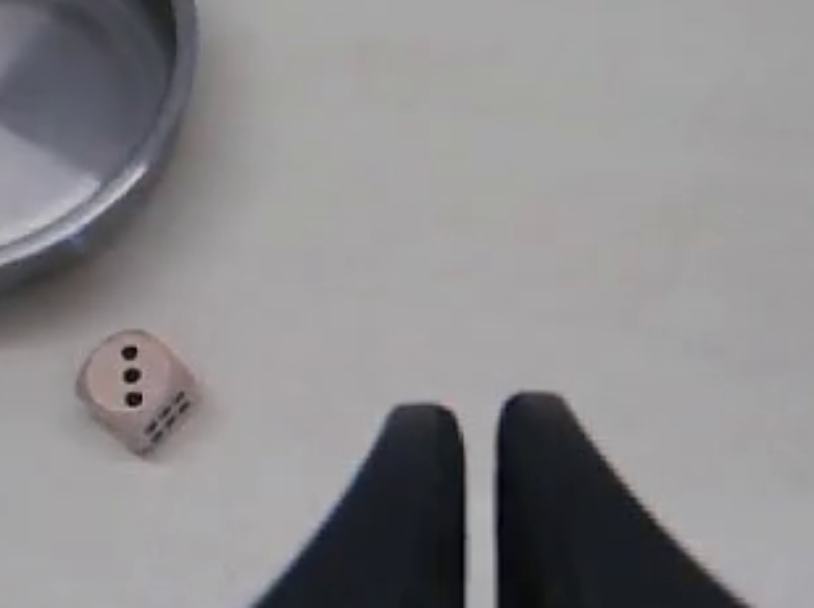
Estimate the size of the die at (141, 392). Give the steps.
Real span ≈ 3.7 cm
Endpoints: (96, 348), (175, 426)
Span in pixels = √((175 - 96)² + (426 - 348)²) = 111 px
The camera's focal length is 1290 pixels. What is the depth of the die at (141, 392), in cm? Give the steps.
Distance = focal length × real span / span in pixels = 1290 × 3.7 / 111 = 43.0 cm
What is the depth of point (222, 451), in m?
0.440
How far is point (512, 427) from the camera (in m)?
0.110
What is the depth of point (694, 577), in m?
0.083
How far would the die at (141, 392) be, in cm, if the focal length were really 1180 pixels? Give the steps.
Distance = focal length × real span / span in pixels = 1180 × 3.7 / 111 = 39.3 cm
